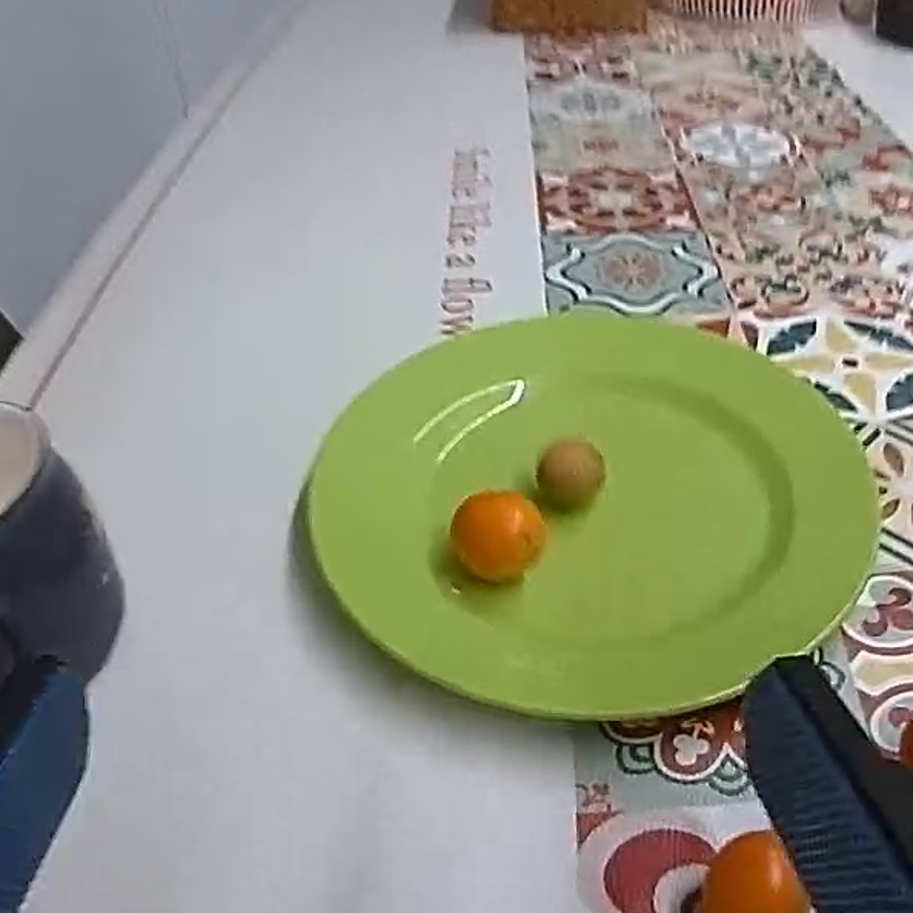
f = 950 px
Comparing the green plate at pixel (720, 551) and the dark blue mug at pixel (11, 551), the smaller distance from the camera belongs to the dark blue mug.
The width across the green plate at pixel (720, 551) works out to 215 mm.
